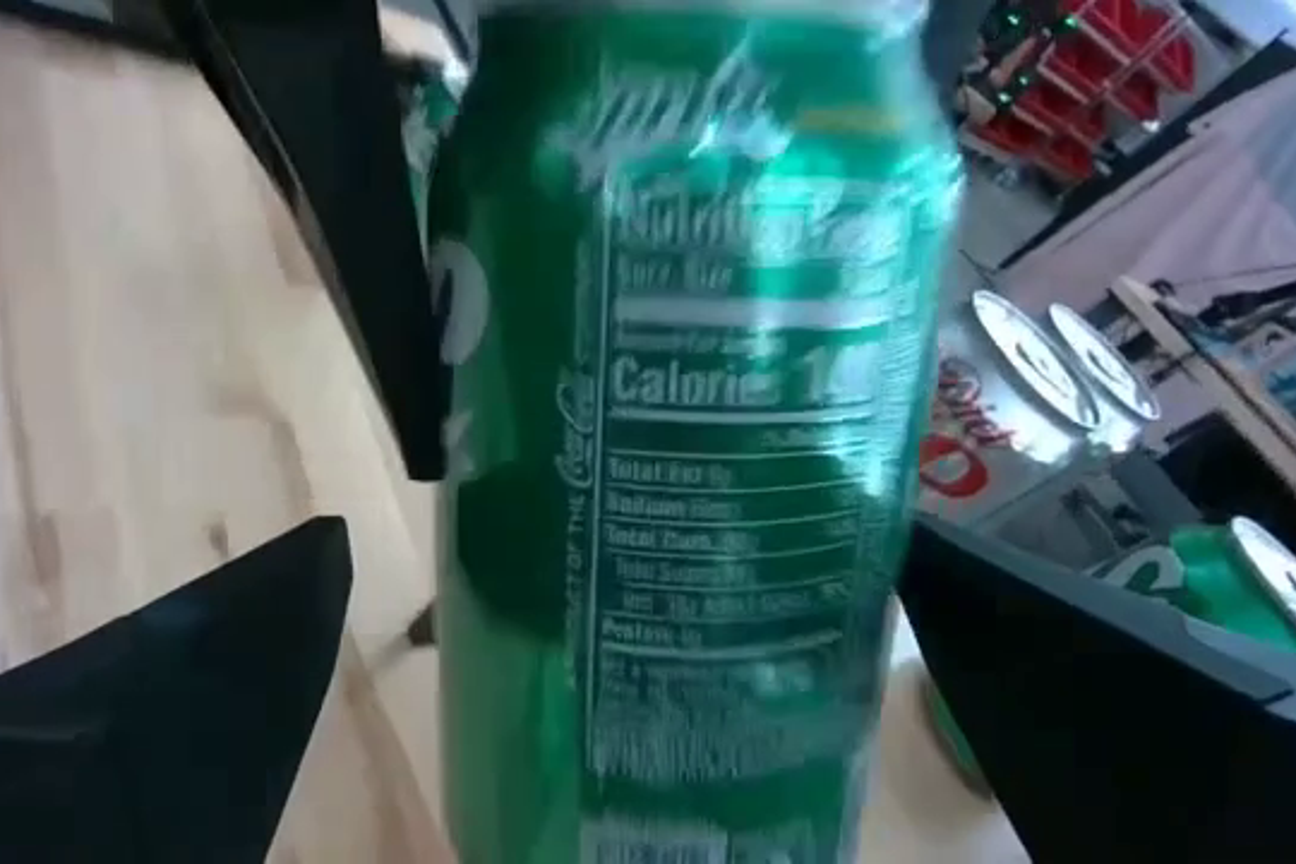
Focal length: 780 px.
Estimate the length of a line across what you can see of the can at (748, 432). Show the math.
Real span ≈ 5.3 cm
Edge pixels: (447, 432), (918, 432)
Apparent span = 918 - 447 = 471 px
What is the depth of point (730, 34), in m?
0.071
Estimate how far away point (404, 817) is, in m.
0.317
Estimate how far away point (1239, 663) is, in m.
0.066
